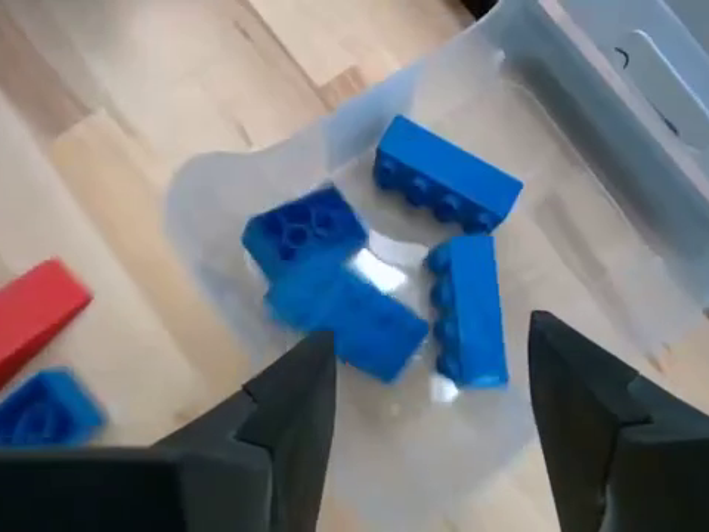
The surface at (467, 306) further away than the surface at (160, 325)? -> No
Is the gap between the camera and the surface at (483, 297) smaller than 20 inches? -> Yes
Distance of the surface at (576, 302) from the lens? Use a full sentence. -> Relative to the camera, the surface at (576, 302) sits at a depth of 9.1 inches.
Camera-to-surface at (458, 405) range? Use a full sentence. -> From the viewpoint of this photo, the surface at (458, 405) is 8.8 inches away.
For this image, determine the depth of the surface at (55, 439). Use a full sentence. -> The surface at (55, 439) is at a depth of 7.7 inches.
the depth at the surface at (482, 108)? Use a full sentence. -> From the lens, the surface at (482, 108) is about 9.6 inches away.
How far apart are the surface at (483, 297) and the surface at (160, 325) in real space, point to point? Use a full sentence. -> The distance of the surface at (483, 297) from the surface at (160, 325) is about 5.8 inches.
